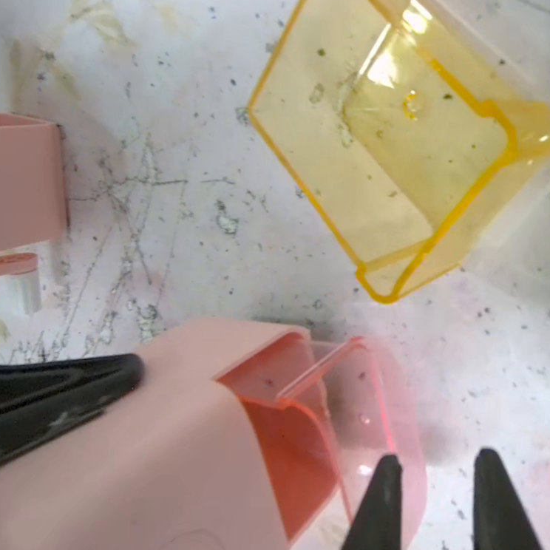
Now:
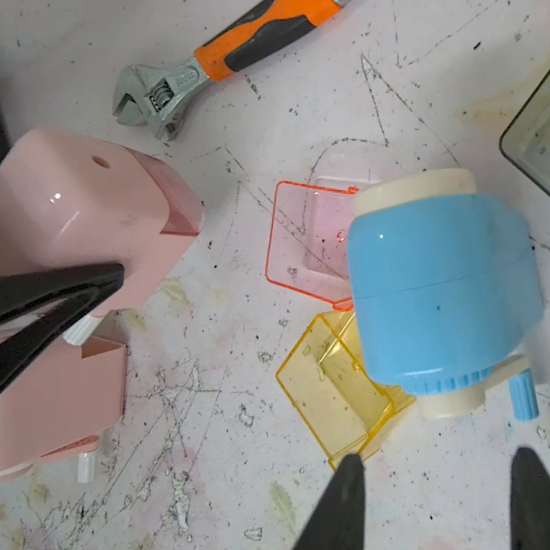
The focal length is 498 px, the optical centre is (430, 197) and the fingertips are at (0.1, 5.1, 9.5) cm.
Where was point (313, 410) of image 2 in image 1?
[336, 200]
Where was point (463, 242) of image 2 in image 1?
out of view
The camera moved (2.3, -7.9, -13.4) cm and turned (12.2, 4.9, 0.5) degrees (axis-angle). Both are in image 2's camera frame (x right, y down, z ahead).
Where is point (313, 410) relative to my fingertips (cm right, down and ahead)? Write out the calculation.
Match in image 1: (336, 200)
Lens distortion: small, but non-square pixels can throw off triangulation
Depth: about 28.2 cm
Right of the camera: about -6.6 cm
Down from the camera: about 11.2 cm
From the fingertips = (right, down, depth) - fingertips = (-6.6, 11.2, 28.2) - (0.1, 5.1, 9.5) = (-6.7, 6.1, 18.7) cm
Would the fingertips close on that exact spot? no
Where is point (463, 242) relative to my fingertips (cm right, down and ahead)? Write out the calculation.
Match in image 1: out of view, so can't triangulate
Depth: about 16.9 cm
Right of the camera = (x - centre x) * depth / focal length = (463 - 430) * 16.9 / 498 = 1.1 cm
Down from the camera = (y - centre y) * depth / focal length = (242 - 197) * 16.9 / 498 = 1.5 cm
From the fingertips = (right, down, depth) - fingertips = (1.1, 1.5, 16.9) - (0.1, 5.1, 9.5) = (1.0, -3.6, 7.4) cm
Would the fingertips close on that exact spot? no
